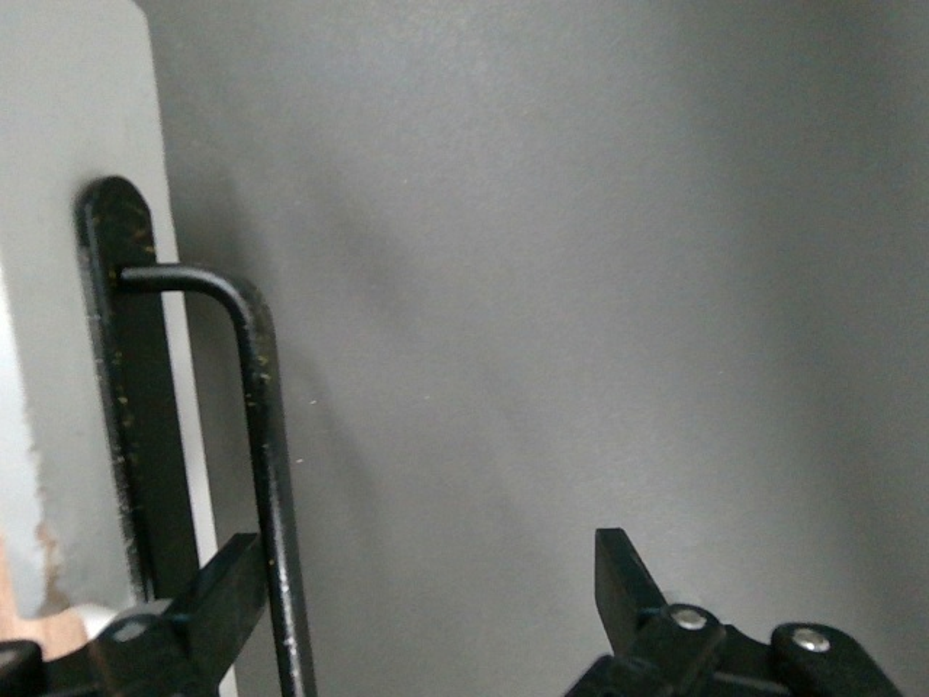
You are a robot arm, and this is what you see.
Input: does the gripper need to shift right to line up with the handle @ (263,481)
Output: No.
